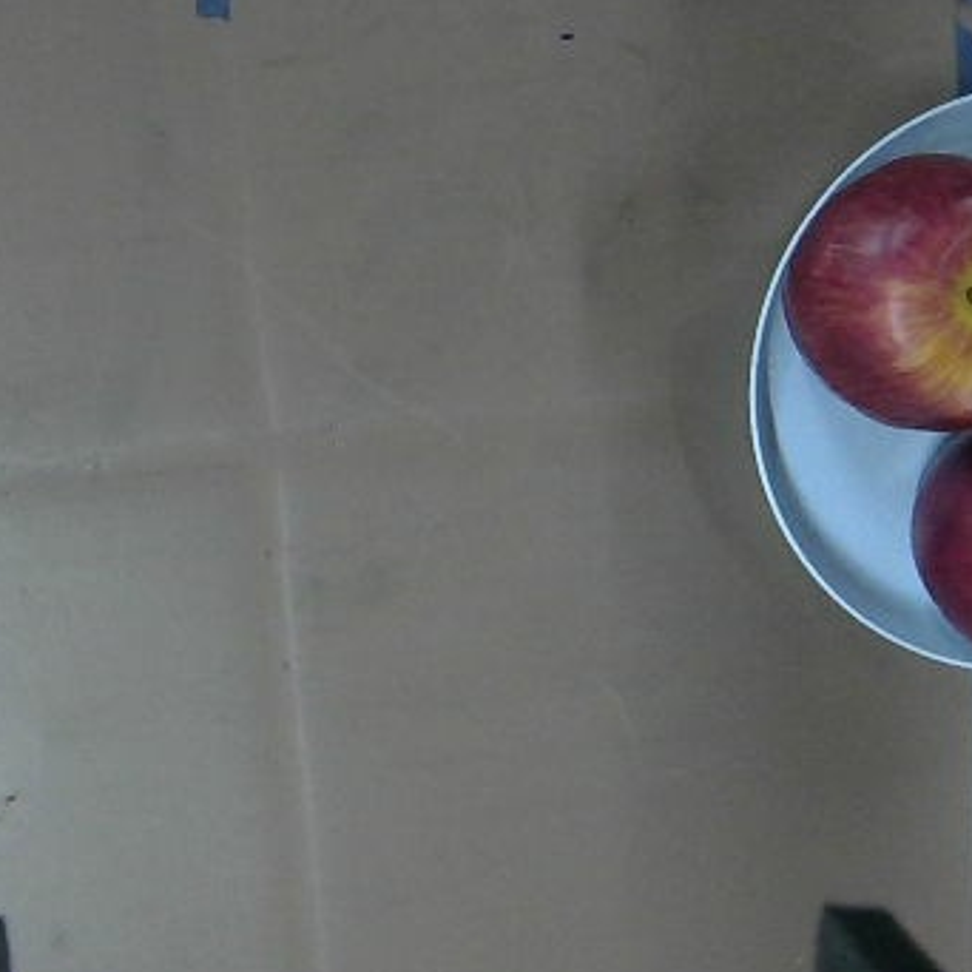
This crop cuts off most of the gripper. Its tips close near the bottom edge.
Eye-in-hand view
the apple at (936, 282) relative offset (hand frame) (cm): 15.3 right; 9.0 up; 19.5 forward
